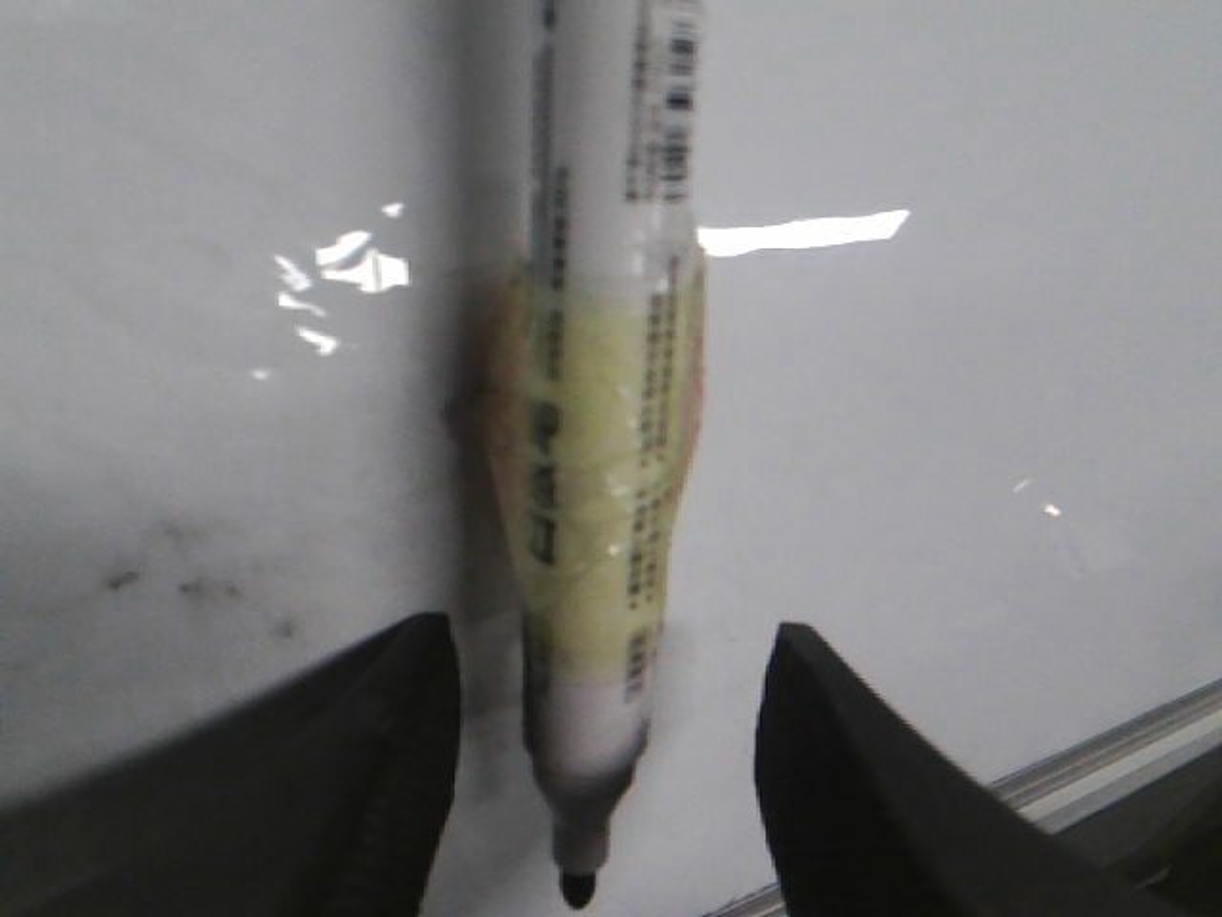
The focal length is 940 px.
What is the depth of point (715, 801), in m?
0.162
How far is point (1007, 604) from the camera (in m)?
0.186
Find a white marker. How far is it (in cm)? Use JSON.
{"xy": [596, 367], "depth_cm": 9.2}
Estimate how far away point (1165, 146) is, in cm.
16.5
